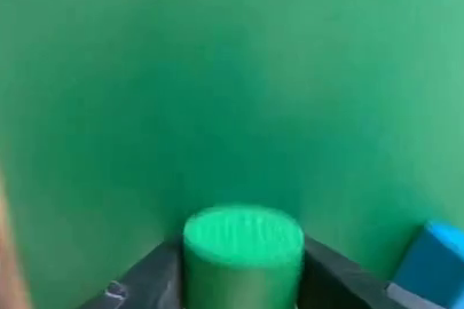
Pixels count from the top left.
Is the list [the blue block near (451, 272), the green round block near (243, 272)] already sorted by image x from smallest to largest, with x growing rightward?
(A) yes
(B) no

B

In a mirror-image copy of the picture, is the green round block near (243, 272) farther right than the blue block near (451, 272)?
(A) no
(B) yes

B

